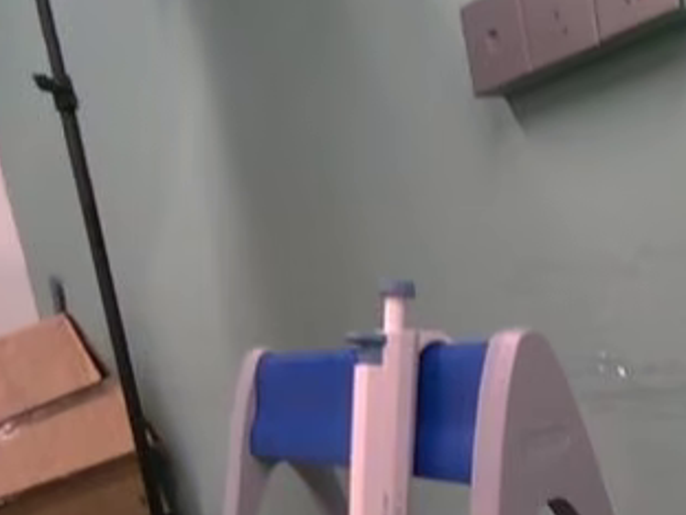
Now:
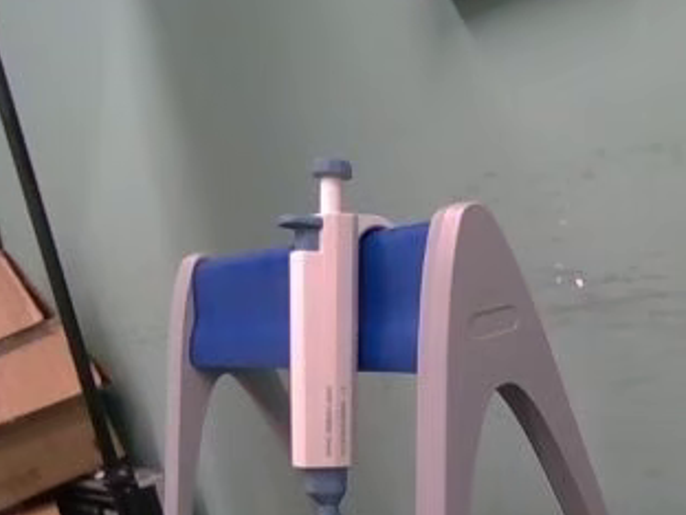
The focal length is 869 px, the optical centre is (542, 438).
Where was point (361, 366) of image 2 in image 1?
[416, 473]
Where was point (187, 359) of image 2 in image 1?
[247, 449]
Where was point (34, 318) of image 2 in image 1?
[92, 377]
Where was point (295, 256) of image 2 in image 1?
[359, 369]
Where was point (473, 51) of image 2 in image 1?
[525, 150]
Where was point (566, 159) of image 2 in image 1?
[611, 255]
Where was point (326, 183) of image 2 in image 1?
[391, 302]
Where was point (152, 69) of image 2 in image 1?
[219, 150]
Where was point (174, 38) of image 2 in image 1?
[241, 123]
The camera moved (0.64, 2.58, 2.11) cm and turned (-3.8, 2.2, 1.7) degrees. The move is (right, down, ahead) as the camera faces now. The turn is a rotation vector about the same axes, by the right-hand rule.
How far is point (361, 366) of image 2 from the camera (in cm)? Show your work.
Same point in image 1: (416, 473)
Lens distortion: small
With the camera's turn undone = (416, 473) rotated by (3.8, -2.2, -1.7) degrees = (382, 420)
Disparity in y = 420 - 366 = 54 px
Pixels from centre = 420 - 438 = -18 px
Depth = (focal length * move down - pixels from centre * move ahead) / disparity = (869 * 2.58 - (-18) * 2.11) / 54 = (2242.02 - (-37.98)) / 54 = 2280 / 54 = 42.2 cm
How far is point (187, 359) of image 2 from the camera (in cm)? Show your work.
Same point in image 1: (247, 449)
Lens distortion: small
With the camera's turn undone = (247, 449) rotated by (3.8, -2.2, -1.7) degrees = (209, 400)
Disparity in y = 400 - 359 = 41 px
Pixels from centre = 400 - 438 = -38 px
Depth = (focal length * move down - pixels from centre * move ahead) / disparity = (869 * 2.58 - (-38) * 2.11) / 41 = (2242.02 - (-80.18)) / 41 = 2322.2 / 41 = 56.6 cm
